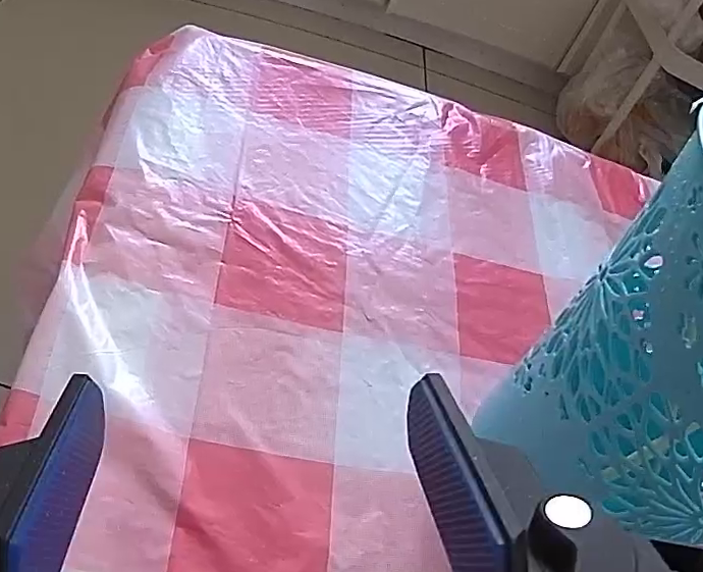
Which one is deeper in the image, the point at [614, 130] or the point at [618, 196]? Format: JSON Answer: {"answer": "point at [614, 130]"}
Which of the point at [522, 195] and the point at [38, 166] is the camera farther from? Format: JSON Answer: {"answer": "point at [38, 166]"}
what is distance of the point at [301, 475] to the camera
[inches] Format: JSON Answer: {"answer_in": 8.7}
I'm trying to tell which is farther from the camera, the point at [402, 303] or the point at [139, 31]. Format: JSON Answer: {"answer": "point at [139, 31]"}
How long would a straight line from the point at [614, 130] to the point at [38, 166] be in inches? Format: JSON Answer: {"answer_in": 35.1}
